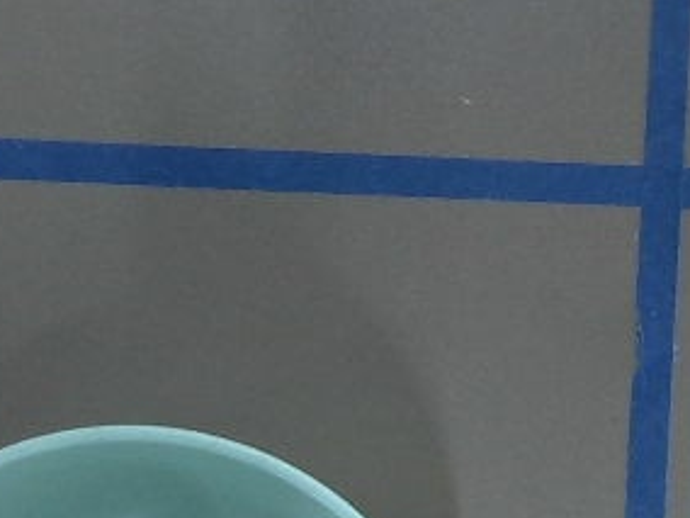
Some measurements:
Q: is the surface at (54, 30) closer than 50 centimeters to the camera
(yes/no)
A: Yes.
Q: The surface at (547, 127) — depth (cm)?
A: 27.7 centimeters or so.
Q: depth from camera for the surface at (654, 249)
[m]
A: About 0.275 meters.
